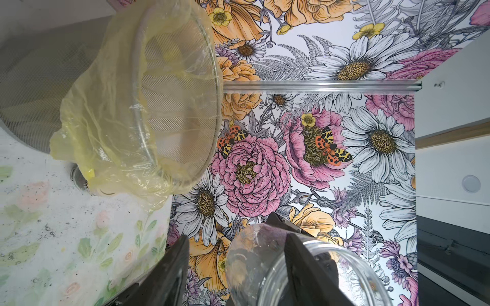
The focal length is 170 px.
<question>Say the depth of the yellow plastic bag at (140, 110).
1: 16.6 centimetres
2: 9.3 centimetres</question>
<answer>1</answer>
<question>which way to nudge the arm for the yellow plastic bag at (140, 110), left or right
1: left
2: right</question>
<answer>1</answer>
<question>vertical offset, wrist-cam image, gripper line to the yellow plastic bag at (140, 110)
1: 4.4 centimetres down
2: 4.4 centimetres up</question>
<answer>2</answer>
